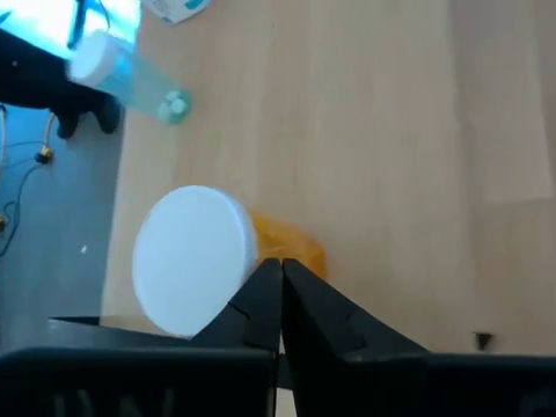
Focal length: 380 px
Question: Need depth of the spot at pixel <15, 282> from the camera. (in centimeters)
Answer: About 214.6 cm

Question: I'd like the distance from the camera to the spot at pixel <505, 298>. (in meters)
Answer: About 0.251 m

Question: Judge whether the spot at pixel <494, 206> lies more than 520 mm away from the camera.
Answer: Nope

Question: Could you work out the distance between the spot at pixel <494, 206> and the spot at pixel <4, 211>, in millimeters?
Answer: About 2922 mm

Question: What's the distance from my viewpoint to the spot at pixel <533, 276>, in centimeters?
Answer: About 24.7 cm

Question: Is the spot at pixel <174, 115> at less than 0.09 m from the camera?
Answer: Nope

